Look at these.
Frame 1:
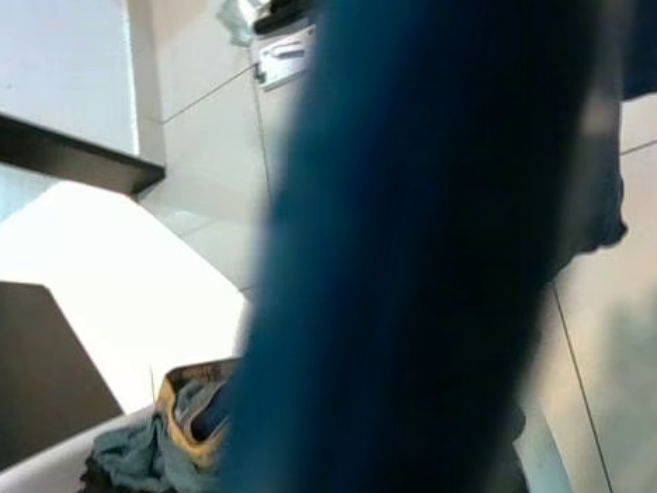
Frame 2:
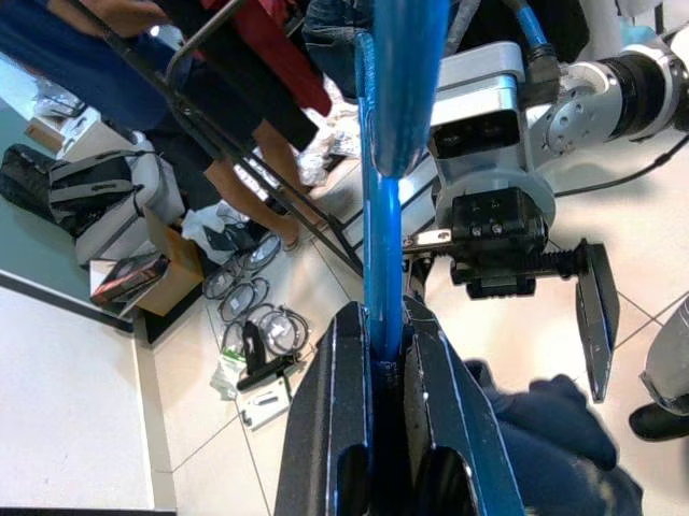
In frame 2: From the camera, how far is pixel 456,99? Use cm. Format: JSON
{"value_cm": 20.0}
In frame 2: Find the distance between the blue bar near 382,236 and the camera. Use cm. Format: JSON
{"value_cm": 7.5}
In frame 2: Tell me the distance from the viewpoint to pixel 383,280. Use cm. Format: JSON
{"value_cm": 7.7}
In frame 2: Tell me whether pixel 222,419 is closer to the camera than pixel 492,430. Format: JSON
{"value": false}
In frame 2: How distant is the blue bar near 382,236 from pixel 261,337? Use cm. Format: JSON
{"value_cm": 126.2}
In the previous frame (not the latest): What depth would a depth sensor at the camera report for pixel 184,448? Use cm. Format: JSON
{"value_cm": 42.2}
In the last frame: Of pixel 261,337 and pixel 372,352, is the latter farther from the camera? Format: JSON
{"value": false}
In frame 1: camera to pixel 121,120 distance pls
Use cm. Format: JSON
{"value_cm": 123.3}
